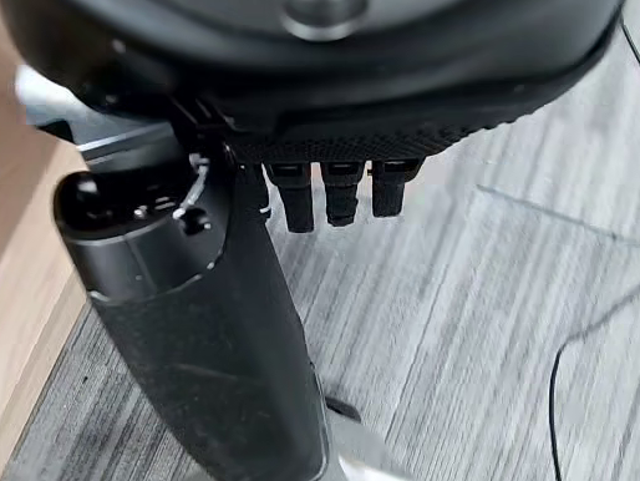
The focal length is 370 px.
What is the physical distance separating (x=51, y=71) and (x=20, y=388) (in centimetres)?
56.4

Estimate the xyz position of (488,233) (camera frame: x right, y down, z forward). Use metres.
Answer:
(0.237, -0.009, 0.538)

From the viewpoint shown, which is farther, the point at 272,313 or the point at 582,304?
the point at 582,304

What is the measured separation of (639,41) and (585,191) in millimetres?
259

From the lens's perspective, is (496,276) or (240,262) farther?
(496,276)

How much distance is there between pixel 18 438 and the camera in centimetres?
47.0

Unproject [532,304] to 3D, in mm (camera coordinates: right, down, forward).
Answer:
(290, 89, 521)

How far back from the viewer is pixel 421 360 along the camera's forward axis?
1.662 feet

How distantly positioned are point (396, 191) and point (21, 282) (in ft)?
1.725

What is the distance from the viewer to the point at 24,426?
1.567 ft

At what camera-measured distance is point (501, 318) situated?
1.699 feet

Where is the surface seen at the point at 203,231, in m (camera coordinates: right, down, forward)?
(-0.018, -0.001, 0.057)

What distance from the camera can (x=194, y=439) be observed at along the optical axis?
74mm

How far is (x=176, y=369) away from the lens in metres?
0.064

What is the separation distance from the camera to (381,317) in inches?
20.32

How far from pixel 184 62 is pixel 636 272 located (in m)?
0.666

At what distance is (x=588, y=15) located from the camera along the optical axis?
0.048 meters

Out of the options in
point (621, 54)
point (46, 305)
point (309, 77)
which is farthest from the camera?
point (621, 54)

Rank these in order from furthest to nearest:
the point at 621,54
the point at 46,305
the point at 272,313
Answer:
the point at 621,54, the point at 46,305, the point at 272,313

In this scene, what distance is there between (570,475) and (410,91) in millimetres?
622

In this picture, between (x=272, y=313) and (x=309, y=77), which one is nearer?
(x=309, y=77)

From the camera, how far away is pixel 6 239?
1.520 feet

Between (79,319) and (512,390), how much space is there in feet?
1.970
